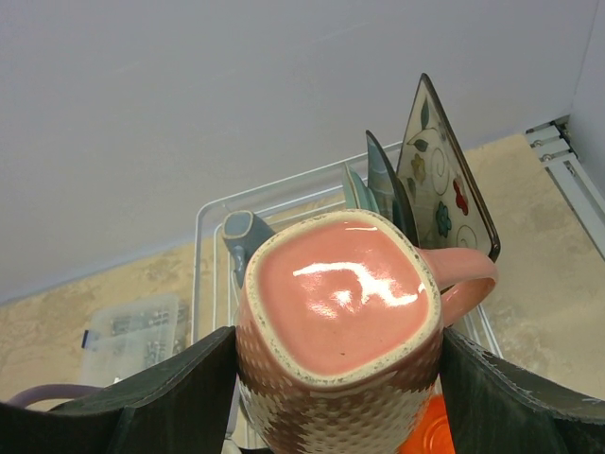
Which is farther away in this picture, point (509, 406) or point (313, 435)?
point (313, 435)
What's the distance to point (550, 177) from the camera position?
20.8 inches
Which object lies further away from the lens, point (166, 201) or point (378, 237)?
point (166, 201)
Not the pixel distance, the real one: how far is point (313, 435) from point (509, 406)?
2.2 inches
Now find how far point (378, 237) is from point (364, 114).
17.8 inches
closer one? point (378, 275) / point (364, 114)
point (378, 275)
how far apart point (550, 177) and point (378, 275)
20.9 inches
